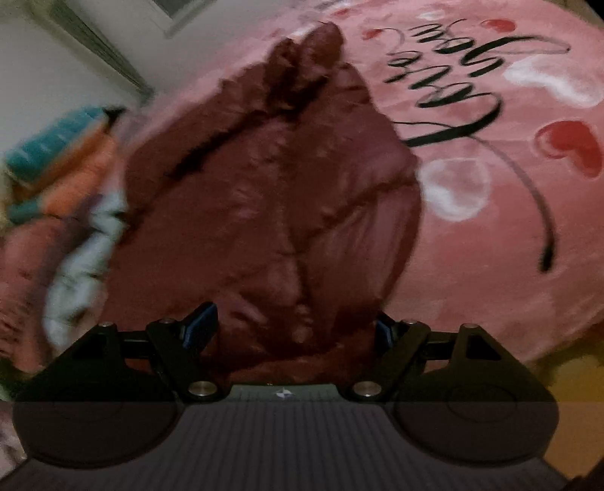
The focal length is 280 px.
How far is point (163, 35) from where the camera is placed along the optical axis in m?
1.68

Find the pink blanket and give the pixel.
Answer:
(509, 196)

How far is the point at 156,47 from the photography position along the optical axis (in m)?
1.75

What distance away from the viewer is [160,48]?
1766mm

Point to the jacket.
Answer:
[271, 196]

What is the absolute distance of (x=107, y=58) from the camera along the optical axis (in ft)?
5.59

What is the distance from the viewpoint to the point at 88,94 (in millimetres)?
1712
